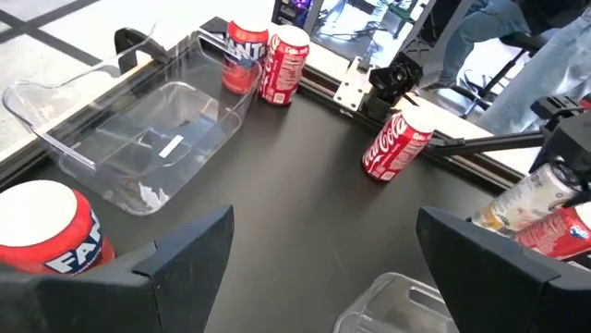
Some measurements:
Moving the gripper left: does that take it toward the silver soda can near (548, 188)? (Y/N) N
Compared to the red soda can near (403, 138), is the silver soda can near (548, 188) more to the left or to the right in this photo? right
In the image, to move the red soda can near (403, 138) to the silver soda can near (548, 188), is the direction down or up? down
